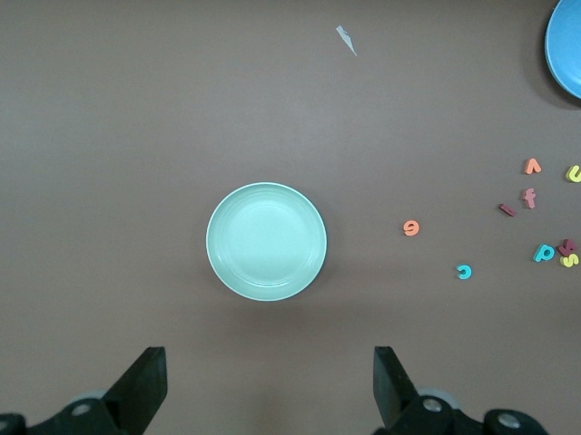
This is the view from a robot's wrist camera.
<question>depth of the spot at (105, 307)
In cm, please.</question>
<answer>I'd estimate 61.9cm.</answer>
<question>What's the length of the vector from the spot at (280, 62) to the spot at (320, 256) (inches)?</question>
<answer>About 12.7in, straight-line.</answer>
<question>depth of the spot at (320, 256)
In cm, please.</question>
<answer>Close to 57.6cm.</answer>
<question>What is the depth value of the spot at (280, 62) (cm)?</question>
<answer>About 56.6cm from the camera.</answer>
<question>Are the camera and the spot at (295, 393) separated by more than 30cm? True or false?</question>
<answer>true</answer>
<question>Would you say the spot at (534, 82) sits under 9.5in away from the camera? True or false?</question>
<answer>false</answer>
